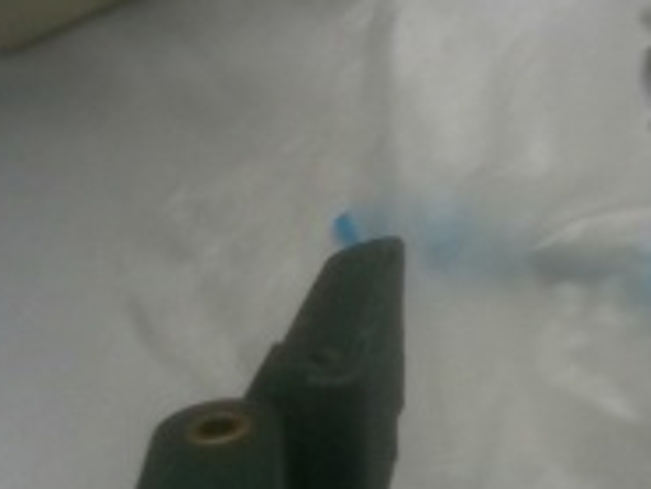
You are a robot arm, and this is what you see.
Distance of the spot at (x=117, y=445) relative to the spot at (x=487, y=409) (cm)?
Answer: About 9.0cm
How far does the spot at (x=170, y=149) lie from the point of view of this shot (cm)?
Answer: About 24.6cm
Distance of the spot at (x=117, y=445) from the lens (cm)?
Answer: About 19.6cm
